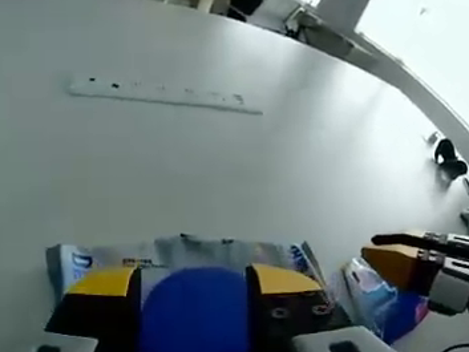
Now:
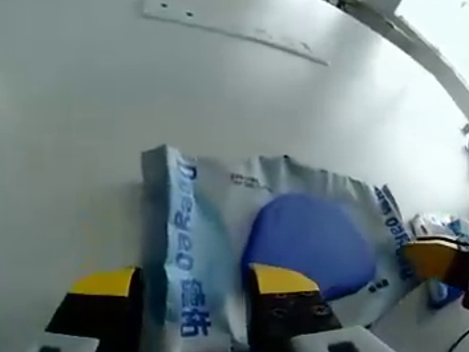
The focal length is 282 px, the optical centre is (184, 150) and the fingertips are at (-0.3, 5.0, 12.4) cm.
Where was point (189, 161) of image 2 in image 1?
[84, 252]
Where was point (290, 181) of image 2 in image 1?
[188, 256]
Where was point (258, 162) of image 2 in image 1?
[153, 245]
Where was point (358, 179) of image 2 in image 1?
[270, 242]
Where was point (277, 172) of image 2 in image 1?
[173, 250]
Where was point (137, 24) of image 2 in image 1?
[68, 104]
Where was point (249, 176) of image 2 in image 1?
[142, 258]
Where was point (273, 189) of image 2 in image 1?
[169, 266]
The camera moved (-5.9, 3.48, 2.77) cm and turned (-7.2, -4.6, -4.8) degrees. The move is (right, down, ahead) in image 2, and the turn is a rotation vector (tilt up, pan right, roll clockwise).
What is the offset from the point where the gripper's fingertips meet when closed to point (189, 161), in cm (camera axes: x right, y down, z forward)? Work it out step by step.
Same point in image 1: (84, 252)
Lens distortion: too large to triangulate
Depth ≈ 15.7 cm
Right of the camera = (x − centre x) × depth ÷ focal length = (189 − 184) × 15.7 ÷ 282 = 0.3 cm
Down from the camera = (y − centre y) × depth ÷ focal length = (161 − 150) × 15.7 ÷ 282 = 0.6 cm
From the fingertips = (right, down, depth) − fingertips = (0.3, 0.6, 15.7) − (-0.3, 5.0, 12.4) = (0.6, -4.4, 3.3) cm
Between the fingers? no
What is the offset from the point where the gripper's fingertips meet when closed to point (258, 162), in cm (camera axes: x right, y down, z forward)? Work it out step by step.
Same point in image 1: (153, 245)
Lens distortion: small
With the camera's turn undone = (153, 245) rotated by (7.2, 4.6, 4.8) degrees = (170, 205)
Parallax in x = 170 − 258 = -88 px
Pixels from centre = 170 − 184 = -14 px
Depth = (focal length × move right − pixels from centre × move ahead) ÷ parallax = (282 × (-5.9) − (-14) × 2.77) ÷ (-88) = (-1663.8 − (-38.78)) ÷ (-88) = -1625.02 ÷ (-88) = 18.5 cm
Right of the camera = (x − centre x) × depth ÷ focal length = (258 − 184) × 18.5 ÷ 282 = 4.9 cm
Down from the camera = (y − centre y) × depth ÷ focal length = (162 − 150) × 18.5 ÷ 282 = 0.8 cm
From the fingertips = (right, down, depth) − fingertips = (4.9, 0.8, 18.5) − (-0.3, 5.0, 12.4) = (5.2, -4.2, 6.1) cm
Between the fingers? no
